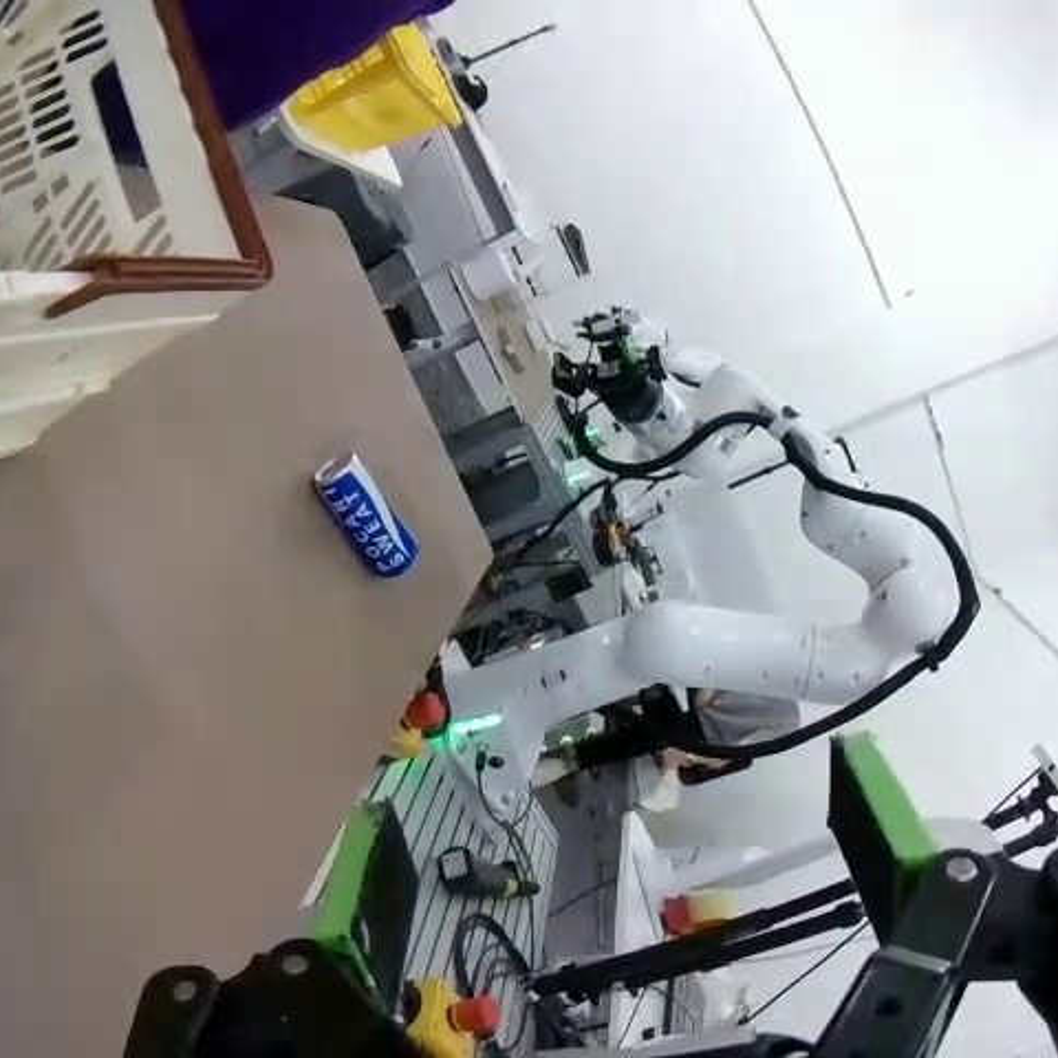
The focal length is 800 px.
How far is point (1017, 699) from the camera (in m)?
3.38
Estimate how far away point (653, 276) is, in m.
4.29
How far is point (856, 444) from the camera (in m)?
4.38
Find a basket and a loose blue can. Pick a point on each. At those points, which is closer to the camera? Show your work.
Basket: at (51, 333), depth ≈ 24.8 cm
Loose blue can: at (362, 519), depth ≈ 78.0 cm
Depths: 24.8 < 78.0
Closer to the camera: basket
